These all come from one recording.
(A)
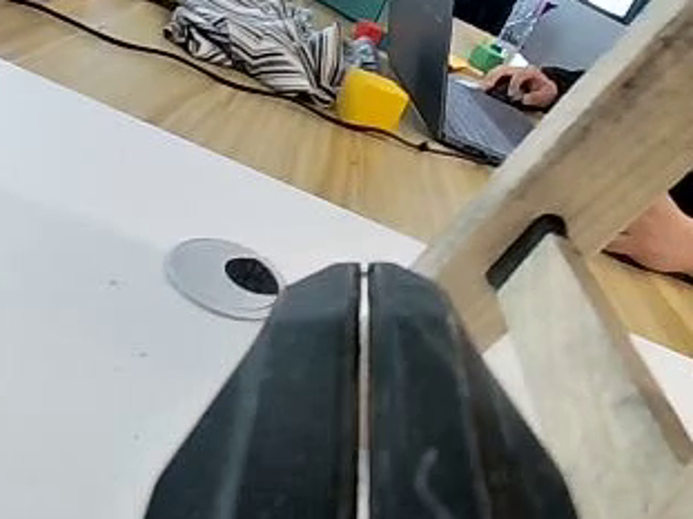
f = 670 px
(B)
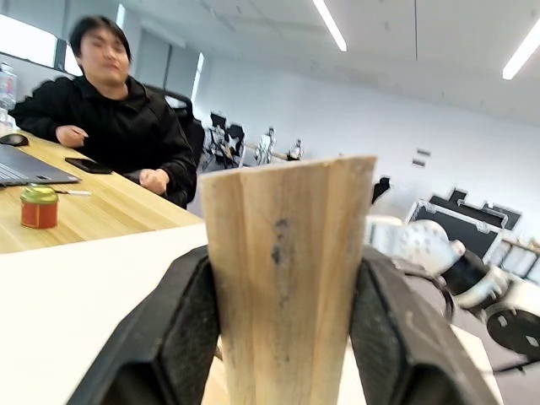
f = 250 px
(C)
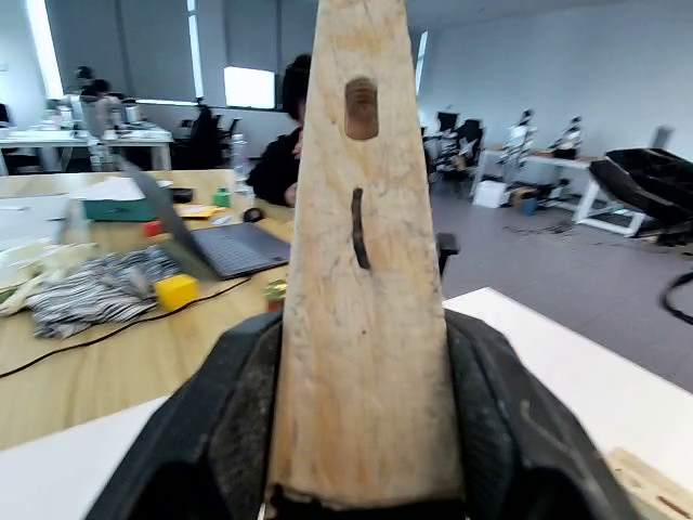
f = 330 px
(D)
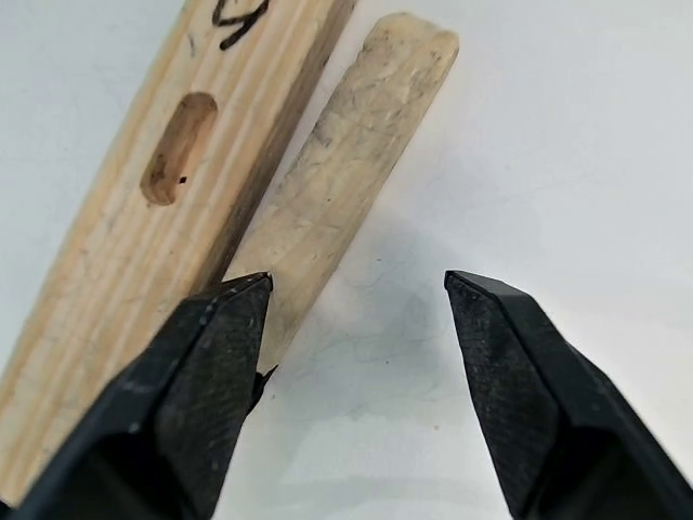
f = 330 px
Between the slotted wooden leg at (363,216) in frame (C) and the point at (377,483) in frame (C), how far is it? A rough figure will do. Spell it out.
six centimetres
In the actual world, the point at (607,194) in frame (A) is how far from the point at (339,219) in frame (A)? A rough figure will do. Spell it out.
twenty-seven centimetres
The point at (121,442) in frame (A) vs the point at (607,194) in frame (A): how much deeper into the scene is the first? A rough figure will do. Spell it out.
seven centimetres
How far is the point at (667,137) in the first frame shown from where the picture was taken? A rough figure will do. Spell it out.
thirteen centimetres
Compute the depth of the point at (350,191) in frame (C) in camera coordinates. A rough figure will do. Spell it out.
nine centimetres
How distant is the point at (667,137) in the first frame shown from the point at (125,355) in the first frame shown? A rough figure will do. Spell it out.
nineteen centimetres
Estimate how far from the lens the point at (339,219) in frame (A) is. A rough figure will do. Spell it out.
forty centimetres
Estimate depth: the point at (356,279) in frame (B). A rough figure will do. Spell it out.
seven centimetres
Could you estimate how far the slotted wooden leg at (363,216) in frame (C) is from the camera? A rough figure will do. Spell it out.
nine centimetres
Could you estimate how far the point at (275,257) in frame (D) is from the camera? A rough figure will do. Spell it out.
ten centimetres
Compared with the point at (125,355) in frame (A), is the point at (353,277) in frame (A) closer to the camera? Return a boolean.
true
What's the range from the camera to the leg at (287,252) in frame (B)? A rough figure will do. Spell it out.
seven centimetres
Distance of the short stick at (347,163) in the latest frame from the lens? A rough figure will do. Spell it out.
ten centimetres
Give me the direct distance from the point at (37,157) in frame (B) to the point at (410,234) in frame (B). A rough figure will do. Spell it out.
one hundred four centimetres
